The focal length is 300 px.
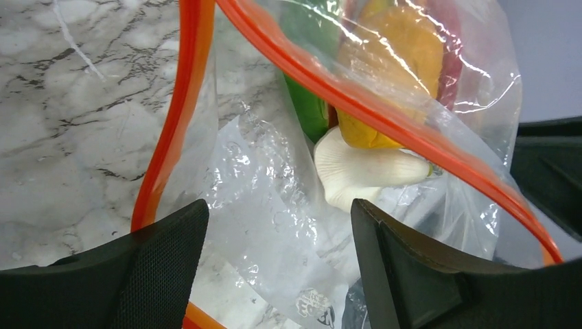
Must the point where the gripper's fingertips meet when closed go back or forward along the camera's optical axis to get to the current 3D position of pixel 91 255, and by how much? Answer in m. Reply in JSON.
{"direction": "back", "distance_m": 0.071}

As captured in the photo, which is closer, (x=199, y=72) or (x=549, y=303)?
(x=549, y=303)

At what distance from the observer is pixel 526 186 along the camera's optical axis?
18.9 centimetres

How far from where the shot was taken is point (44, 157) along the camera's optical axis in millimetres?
135

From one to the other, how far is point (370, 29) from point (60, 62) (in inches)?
6.83

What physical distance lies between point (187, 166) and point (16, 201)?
0.081m

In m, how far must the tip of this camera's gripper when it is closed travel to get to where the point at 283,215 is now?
0.106

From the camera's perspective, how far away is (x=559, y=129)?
191 millimetres

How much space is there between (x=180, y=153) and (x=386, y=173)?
0.142 meters

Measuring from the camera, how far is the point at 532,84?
50.8cm

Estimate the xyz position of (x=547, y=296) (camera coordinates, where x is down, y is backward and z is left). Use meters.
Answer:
(0.018, -0.041, -0.035)

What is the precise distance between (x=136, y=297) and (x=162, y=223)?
3.1 centimetres

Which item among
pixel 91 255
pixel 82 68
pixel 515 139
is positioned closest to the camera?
pixel 91 255

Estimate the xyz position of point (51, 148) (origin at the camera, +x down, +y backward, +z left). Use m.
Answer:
(-0.009, -0.135, 0.112)

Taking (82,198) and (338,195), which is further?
(338,195)

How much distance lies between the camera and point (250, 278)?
0.245 metres

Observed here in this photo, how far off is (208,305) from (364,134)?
0.169 meters

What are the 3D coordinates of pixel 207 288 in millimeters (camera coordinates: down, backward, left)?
(88, -218, 63)

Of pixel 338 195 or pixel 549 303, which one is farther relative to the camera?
pixel 338 195

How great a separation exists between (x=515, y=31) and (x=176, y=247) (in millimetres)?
626

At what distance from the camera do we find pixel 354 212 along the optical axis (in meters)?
0.141

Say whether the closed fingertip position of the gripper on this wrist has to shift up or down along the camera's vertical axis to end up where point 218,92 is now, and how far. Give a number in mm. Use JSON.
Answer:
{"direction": "up", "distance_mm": 66}

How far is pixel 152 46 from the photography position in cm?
15.3

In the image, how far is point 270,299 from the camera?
0.886 feet

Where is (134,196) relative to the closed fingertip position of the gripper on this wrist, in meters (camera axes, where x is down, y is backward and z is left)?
(-0.003, -0.017, 0.082)

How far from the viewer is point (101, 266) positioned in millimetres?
68

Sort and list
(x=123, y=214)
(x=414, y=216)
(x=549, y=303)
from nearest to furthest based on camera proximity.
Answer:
(x=549, y=303) → (x=123, y=214) → (x=414, y=216)
